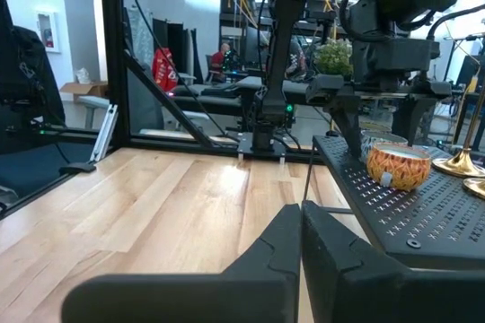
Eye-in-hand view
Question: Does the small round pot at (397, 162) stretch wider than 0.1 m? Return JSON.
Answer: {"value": false}

